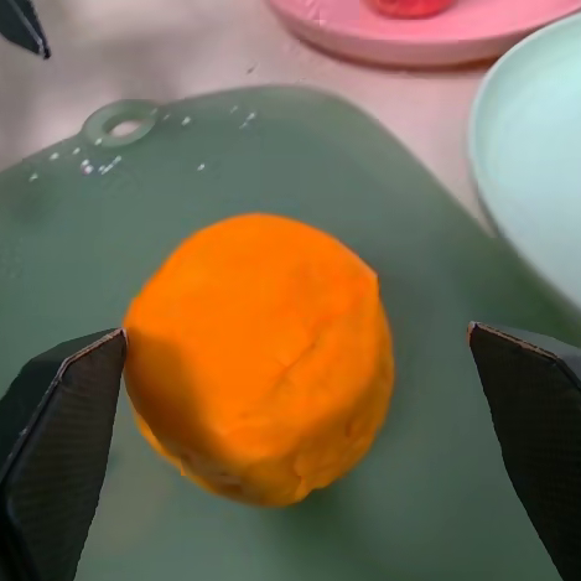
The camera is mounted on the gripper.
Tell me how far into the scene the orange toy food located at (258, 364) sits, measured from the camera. Close to 9.9 centimeters.
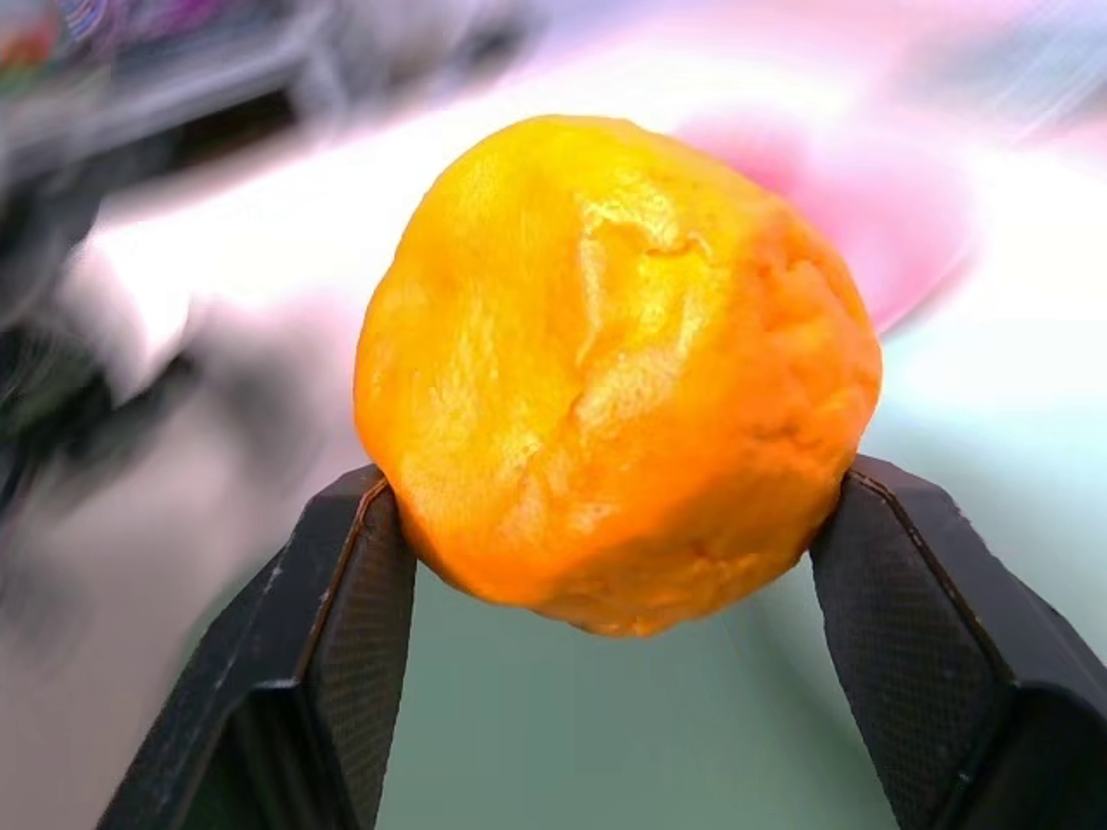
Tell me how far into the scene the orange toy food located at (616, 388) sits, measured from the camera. Close to 6.9 centimeters.
